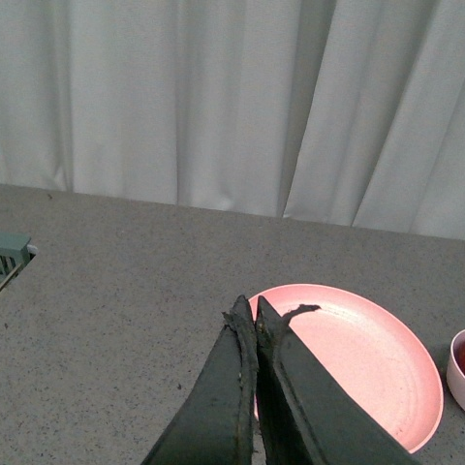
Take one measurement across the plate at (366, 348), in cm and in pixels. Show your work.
Actual size ≈ 21.3 cm
Opposite edges: (287, 284), (440, 417)
Size in the image = √((440 - 287)² + (417 - 284)²) = 203 px
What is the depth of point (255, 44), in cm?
56.1
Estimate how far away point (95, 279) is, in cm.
54.3
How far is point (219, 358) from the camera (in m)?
0.075
